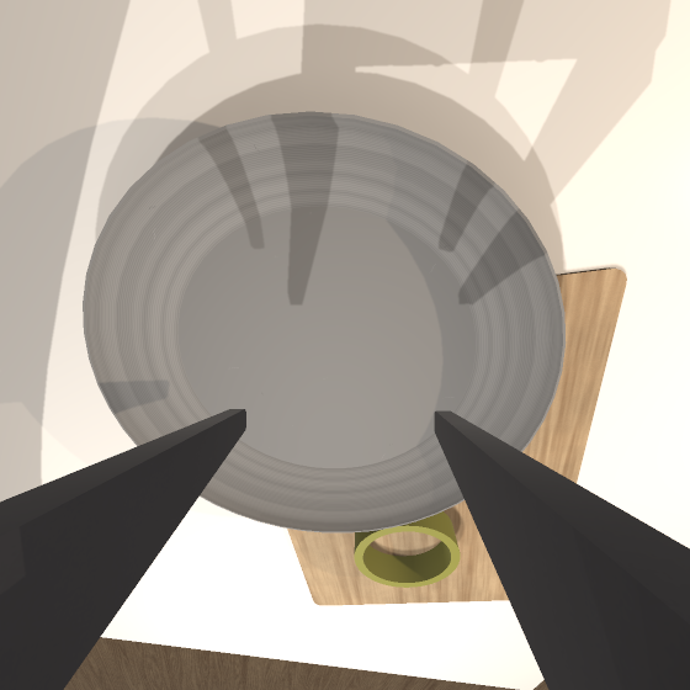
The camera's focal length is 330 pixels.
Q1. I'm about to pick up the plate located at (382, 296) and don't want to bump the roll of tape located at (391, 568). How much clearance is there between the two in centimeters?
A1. 1.5 centimetres

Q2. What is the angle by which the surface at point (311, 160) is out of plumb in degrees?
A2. 53 degrees

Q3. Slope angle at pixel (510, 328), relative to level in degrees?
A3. 35 degrees

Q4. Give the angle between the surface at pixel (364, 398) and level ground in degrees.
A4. 0 degrees

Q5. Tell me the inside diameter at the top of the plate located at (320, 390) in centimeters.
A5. 27.1 centimetres

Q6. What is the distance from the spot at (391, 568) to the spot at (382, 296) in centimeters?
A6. 26.9 centimetres

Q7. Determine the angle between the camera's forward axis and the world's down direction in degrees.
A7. 28 degrees

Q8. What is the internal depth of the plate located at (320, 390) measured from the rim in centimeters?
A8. 3.0 centimetres

